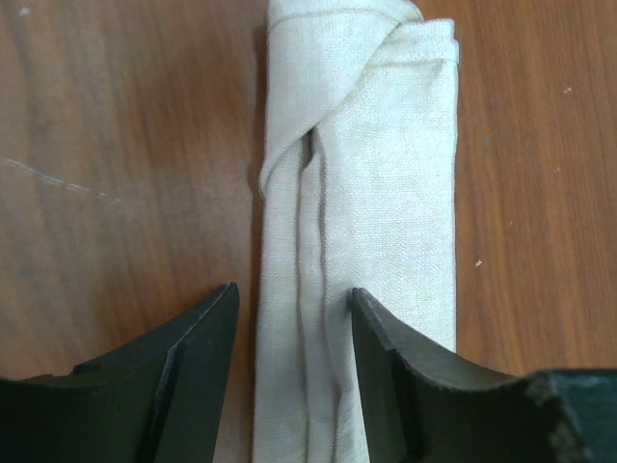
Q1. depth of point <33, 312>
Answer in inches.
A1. approx. 5.1 inches

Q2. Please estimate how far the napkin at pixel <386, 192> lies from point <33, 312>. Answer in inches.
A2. approx. 5.4 inches

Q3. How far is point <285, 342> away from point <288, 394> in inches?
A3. approx. 0.9 inches

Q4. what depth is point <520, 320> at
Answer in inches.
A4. approx. 8.0 inches

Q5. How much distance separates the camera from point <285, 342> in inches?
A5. approx. 5.8 inches

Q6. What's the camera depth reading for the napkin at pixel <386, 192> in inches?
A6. approx. 6.0 inches

